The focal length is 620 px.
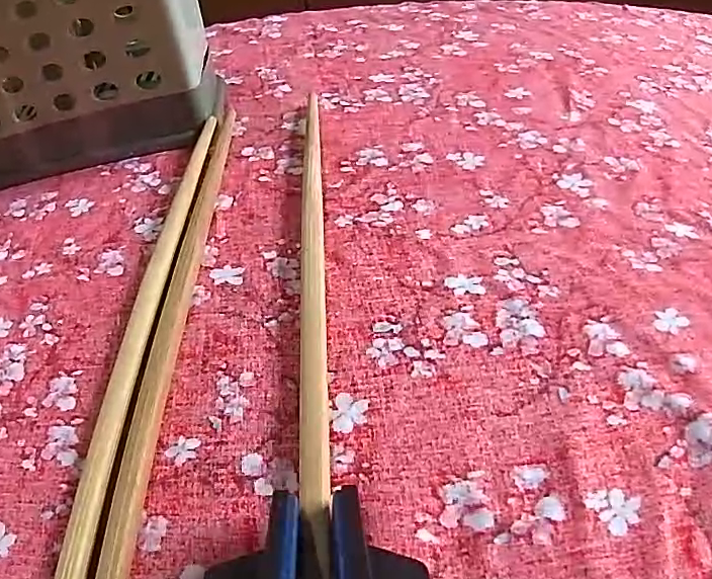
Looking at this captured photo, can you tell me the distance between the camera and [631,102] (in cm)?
24.2

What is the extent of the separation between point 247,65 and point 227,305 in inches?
6.40

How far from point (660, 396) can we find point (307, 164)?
13.7 centimetres

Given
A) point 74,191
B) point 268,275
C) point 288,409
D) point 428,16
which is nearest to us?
point 288,409

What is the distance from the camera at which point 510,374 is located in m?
0.15

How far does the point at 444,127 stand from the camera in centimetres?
23.3

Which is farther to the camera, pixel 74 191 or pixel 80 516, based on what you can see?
pixel 74 191

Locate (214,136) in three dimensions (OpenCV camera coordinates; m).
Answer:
(-0.054, -0.060, 0.235)

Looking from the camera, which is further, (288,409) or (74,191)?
(74,191)

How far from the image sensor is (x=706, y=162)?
0.21 meters

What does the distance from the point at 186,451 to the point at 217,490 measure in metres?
0.01

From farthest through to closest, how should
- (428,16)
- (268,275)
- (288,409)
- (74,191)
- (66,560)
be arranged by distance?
(428,16), (74,191), (268,275), (288,409), (66,560)

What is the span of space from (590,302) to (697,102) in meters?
0.15

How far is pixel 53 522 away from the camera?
0.13 meters

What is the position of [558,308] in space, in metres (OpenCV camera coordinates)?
(0.055, 0.004, 0.162)

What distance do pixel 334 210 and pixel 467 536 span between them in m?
0.12

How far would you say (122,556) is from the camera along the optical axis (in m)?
0.12

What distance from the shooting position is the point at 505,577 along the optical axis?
4.47 inches

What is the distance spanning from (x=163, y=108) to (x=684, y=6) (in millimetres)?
1534

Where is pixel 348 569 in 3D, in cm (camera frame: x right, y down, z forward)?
(-0.1, 4.3, 8.9)

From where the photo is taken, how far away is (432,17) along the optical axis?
31.5 centimetres

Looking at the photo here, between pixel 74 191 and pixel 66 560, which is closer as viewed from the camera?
pixel 66 560

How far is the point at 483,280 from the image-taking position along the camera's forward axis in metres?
0.17
